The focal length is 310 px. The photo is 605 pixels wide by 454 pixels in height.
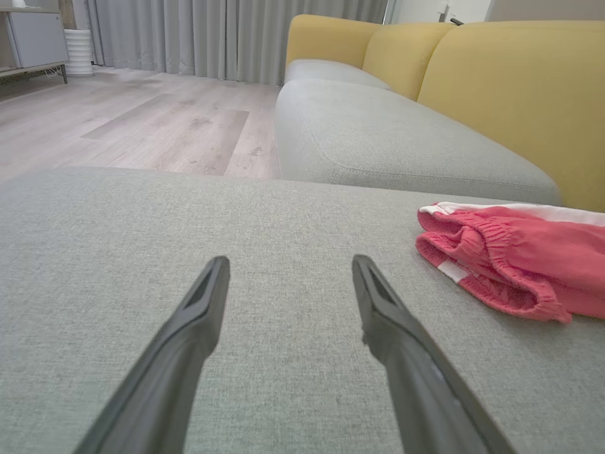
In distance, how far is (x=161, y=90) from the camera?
97.99 inches

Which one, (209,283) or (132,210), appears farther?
(132,210)

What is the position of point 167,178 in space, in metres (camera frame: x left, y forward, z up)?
(0.161, 0.363, 0.058)

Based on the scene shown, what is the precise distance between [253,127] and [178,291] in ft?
5.997

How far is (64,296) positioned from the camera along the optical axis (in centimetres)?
18.1

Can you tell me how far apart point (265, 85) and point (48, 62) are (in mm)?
1915

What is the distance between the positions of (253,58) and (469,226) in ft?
11.724

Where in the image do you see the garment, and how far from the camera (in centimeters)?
(546, 270), 20.3 centimeters

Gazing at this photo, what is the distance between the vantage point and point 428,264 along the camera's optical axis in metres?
0.252

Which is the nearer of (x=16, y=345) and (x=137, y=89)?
(x=16, y=345)

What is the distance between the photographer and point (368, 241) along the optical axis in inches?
10.69

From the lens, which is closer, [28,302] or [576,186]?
[28,302]

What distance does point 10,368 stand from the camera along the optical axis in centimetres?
13.9

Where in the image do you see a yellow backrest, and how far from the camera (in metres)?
(565,95), 0.741 metres

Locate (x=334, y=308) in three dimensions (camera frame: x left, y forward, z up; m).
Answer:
(-0.021, 0.200, -0.053)

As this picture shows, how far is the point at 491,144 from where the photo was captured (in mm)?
789

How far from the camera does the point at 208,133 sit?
1.690 metres

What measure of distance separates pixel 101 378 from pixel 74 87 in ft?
9.384

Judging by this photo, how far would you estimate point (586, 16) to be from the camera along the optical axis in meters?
1.040
